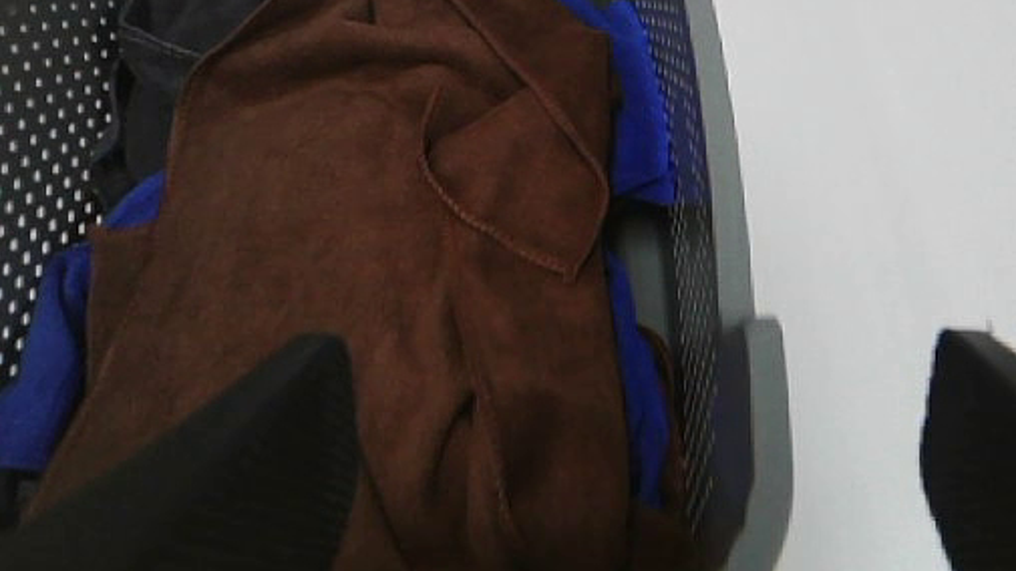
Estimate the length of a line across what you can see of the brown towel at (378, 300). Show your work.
Actual span ≈ 20.5 cm
Endpoints: (100, 233), (614, 357)
Apparent span = √((614 - 100)² + (357 - 233)²) = 529 px
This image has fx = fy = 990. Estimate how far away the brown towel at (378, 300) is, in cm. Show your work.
Depth = focal length · actual span / apparent span = 990 · 20.5 / 529 = 38.4 cm
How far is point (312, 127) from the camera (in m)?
0.408
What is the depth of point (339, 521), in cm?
11.5
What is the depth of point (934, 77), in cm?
55.9
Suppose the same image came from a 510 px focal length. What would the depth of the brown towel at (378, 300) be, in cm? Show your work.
Depth = focal length · actual span / apparent span = 510 · 20.5 / 529 = 19.8 cm
